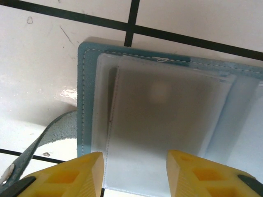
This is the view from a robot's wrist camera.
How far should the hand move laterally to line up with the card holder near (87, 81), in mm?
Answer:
26 mm to the left
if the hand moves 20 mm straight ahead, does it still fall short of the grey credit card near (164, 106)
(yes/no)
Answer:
no
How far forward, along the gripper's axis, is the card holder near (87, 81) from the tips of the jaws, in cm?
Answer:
about 1.6 cm
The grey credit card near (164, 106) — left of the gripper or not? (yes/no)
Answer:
no
